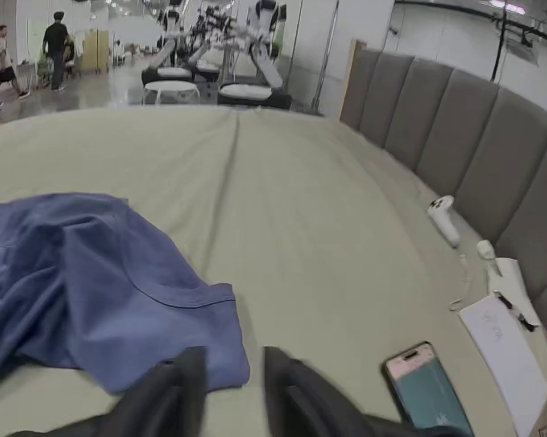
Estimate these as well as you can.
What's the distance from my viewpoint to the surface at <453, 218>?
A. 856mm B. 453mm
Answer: B
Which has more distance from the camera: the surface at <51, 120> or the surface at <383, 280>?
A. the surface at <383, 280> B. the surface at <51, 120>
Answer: B
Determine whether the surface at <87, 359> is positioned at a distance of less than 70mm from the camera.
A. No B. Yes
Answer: A
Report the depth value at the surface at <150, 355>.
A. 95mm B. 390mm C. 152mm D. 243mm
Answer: C
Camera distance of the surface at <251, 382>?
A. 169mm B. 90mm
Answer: A
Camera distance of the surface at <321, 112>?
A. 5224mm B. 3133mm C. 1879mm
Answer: B
